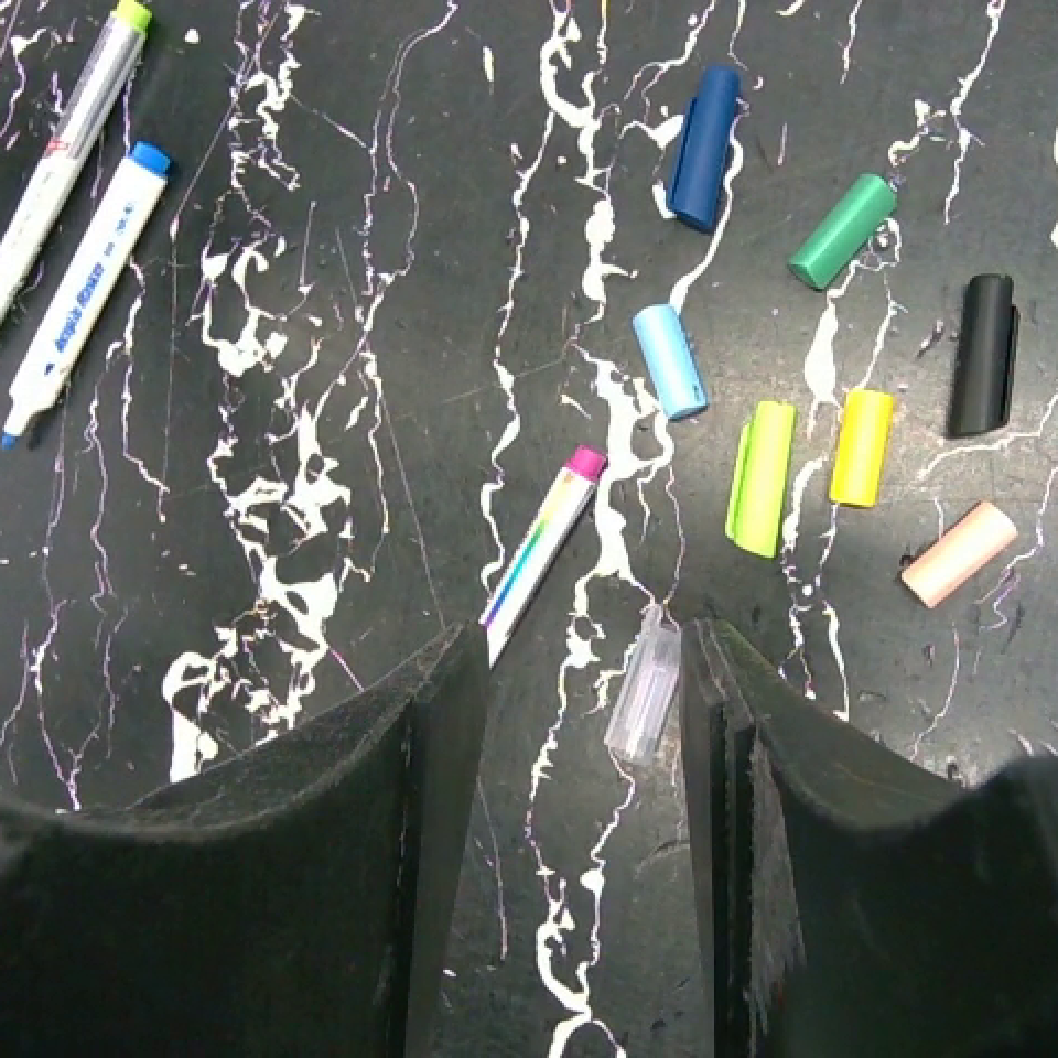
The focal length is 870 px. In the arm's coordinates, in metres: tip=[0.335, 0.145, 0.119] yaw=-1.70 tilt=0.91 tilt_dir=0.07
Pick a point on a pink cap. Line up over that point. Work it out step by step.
Pink cap: at (587, 461)
Where the gripper would land: (680, 595)
Offset right in the picture ~ -0.025 m
Offset up in the picture ~ 0.038 m
Picture right, in the arm's axes = (cos(yaw), sin(yaw)) = (cos(-1.70), sin(-1.70)) = (-0.129, -0.992)
Picture up, in the arm's axes = (-sin(yaw), cos(yaw)) = (0.992, -0.129)
Move = offset right * picture right + offset up * picture up = -0.025 * (-0.129, -0.992) + 0.038 * (0.992, -0.129) = (0.041, 0.020) m
New position = tip + move = (0.335, 0.145) + (0.041, 0.020) = (0.376, 0.165) m
Distance to move = sqrt(0.041**2 + 0.020**2) = 0.046 m
Lined up to begin with (within 0.02 m)? 0.046 >= 0.02, so no
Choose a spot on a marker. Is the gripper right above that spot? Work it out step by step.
Marker: at (139, 177)
Where the gripper would land: (680, 595)
Offset right in the picture ~ -0.169 m
Offset up in the picture ~ 0.130 m
Picture right, in the arm's axes = (cos(yaw), sin(yaw)) = (cos(-1.70), sin(-1.70)) = (-0.129, -0.992)
Picture up, in the arm's axes = (-sin(yaw), cos(yaw)) = (0.992, -0.129)
Move = offset right * picture right + offset up * picture up = -0.169 * (-0.129, -0.992) + 0.130 * (0.992, -0.129) = (0.151, 0.151) m
New position = tip + move = (0.335, 0.145) + (0.151, 0.151) = (0.486, 0.296) m
Distance to move = sqrt(0.151**2 + 0.151**2) = 0.214 m
Lined up (within 0.02 m)? 0.214 >= 0.02, so no
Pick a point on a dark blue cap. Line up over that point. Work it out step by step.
Dark blue cap: at (704, 144)
Where the gripper would land: (680, 595)
Offset right in the picture ~ 0.009 m
Offset up in the picture ~ 0.123 m
Picture right, in the arm's axes = (cos(yaw), sin(yaw)) = (cos(-1.70), sin(-1.70)) = (-0.129, -0.992)
Picture up, in the arm's axes = (-sin(yaw), cos(yaw)) = (0.992, -0.129)
Move = offset right * picture right + offset up * picture up = 0.009 * (-0.129, -0.992) + 0.123 * (0.992, -0.129) = (0.121, -0.025) m
New position = tip + move = (0.335, 0.145) + (0.121, -0.025) = (0.456, 0.120) m
Distance to move = sqrt(0.121**2 + (-0.025)**2) = 0.124 m
Lined up to begin with (within 0.02 m)? 0.124 >= 0.02, so no
